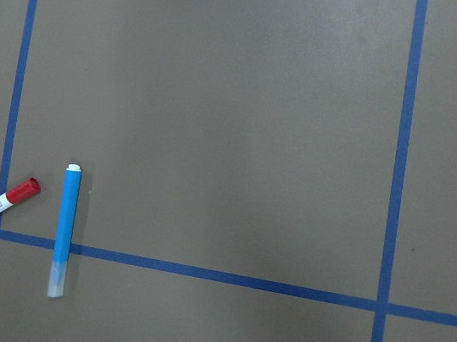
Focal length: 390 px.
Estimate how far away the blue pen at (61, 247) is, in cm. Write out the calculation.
Real size ~ 13.5 cm
Edge pixels: (54, 297), (74, 164)
Size in the image = sqrt((74 - 54)**2 + (297 - 164)**2) = 134 px
Distance from the camera = focal length * real size / size in the image = 390 * 13.5 / 134 = 39.3 cm
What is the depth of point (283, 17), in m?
0.391
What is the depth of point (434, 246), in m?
0.358
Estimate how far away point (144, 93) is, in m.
0.405
